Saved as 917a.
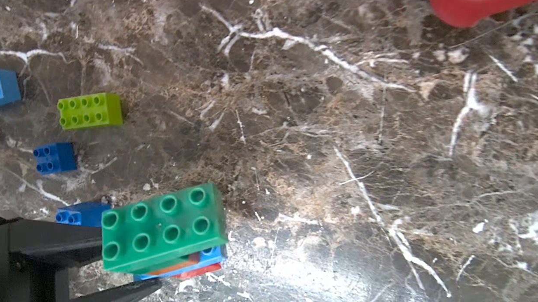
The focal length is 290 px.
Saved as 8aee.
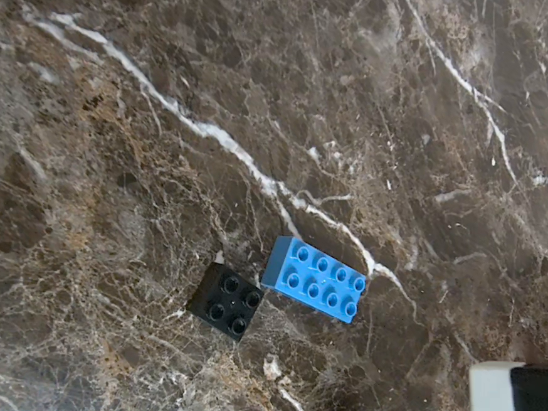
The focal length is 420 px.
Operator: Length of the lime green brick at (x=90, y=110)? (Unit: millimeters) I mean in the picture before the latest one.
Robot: 70
